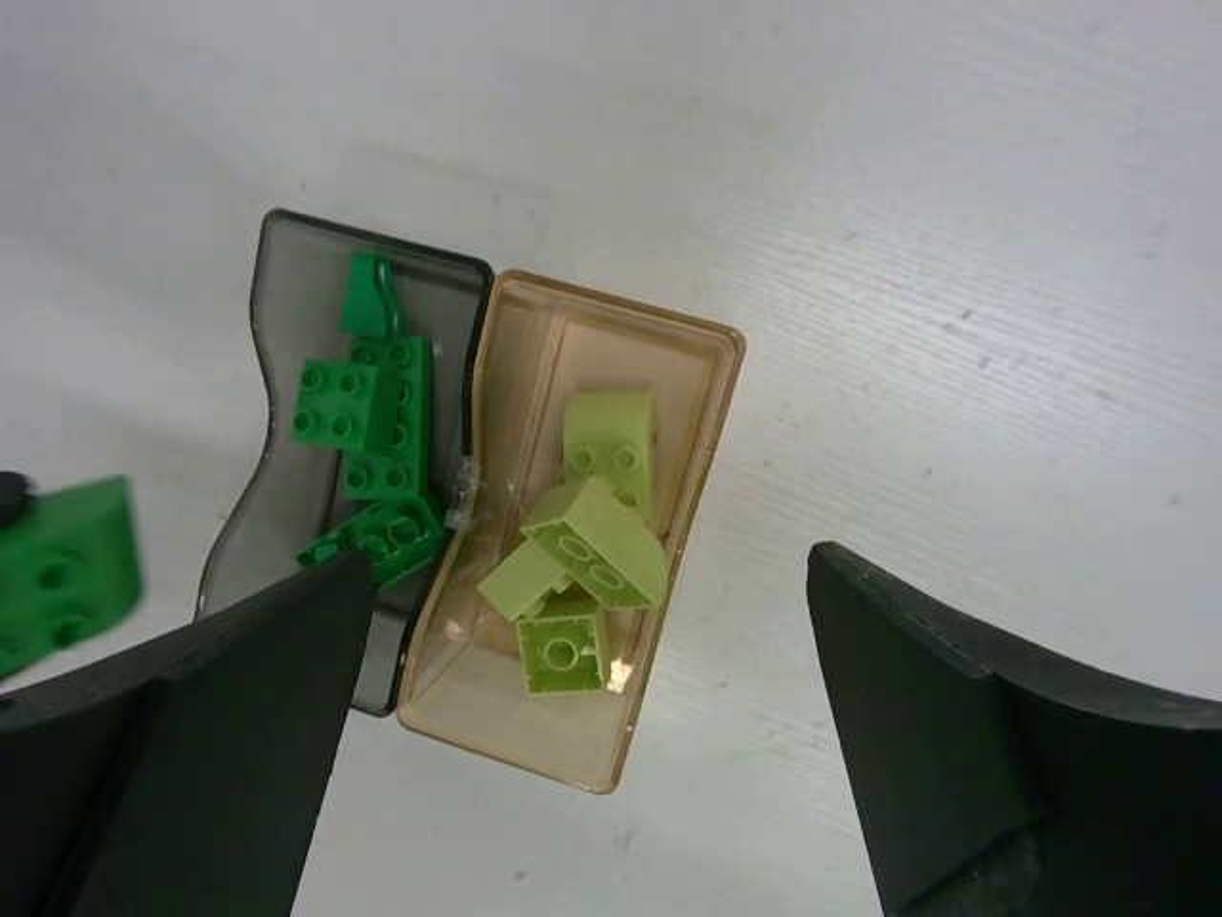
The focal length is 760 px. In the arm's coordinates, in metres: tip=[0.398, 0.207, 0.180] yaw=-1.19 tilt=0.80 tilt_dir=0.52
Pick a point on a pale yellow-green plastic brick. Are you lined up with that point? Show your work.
Pale yellow-green plastic brick: pixel (604, 545)
Spot straight below the gripper: (655, 484)
Offset right in the image ≈ -0.015 m
Offset up in the image ≈ -0.018 m
Image right, in the arm's axes = (cos(yaw), sin(yaw)) = (cos(-1.19), sin(-1.19)) = (0.372, -0.928)
Image up, in the arm's axes = (-sin(yaw), cos(yaw)) = (0.928, 0.372)
Move = offset right × image right + offset up × image up = -0.015 × (0.372, -0.928) + (-0.018) × (0.928, 0.372) = (-0.022, 0.007) m
New position = tip + move = (0.398, 0.207) + (-0.022, 0.007) = (0.376, 0.214) m
Distance to move = √((-0.022)² + 0.007²) = 0.023 m
Lined up (within 0.02 m)? 0.023 ≥ 0.02, so no
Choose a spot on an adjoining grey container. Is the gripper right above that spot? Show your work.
Adjoining grey container: pixel (291, 505)
Spot straight below the gripper: (655, 484)
Offset right in the image ≈ -0.150 m
Offset up in the image ≈ -0.009 m
Image right, in the arm's axes = (cos(yaw), sin(yaw)) = (cos(-1.19), sin(-1.19)) = (0.372, -0.928)
Image up, in the arm's axes = (-sin(yaw), cos(yaw)) = (0.928, 0.372)
Move = offset right × image right + offset up × image up = -0.150 × (0.372, -0.928) + (-0.009) × (0.928, 0.372) = (-0.064, 0.136) m
New position = tip + move = (0.398, 0.207) + (-0.064, 0.136) = (0.334, 0.343) m
Distance to move = √((-0.064)² + 0.136²) = 0.150 m
Lined up (within 0.02 m)? 0.150 ≥ 0.02, so no
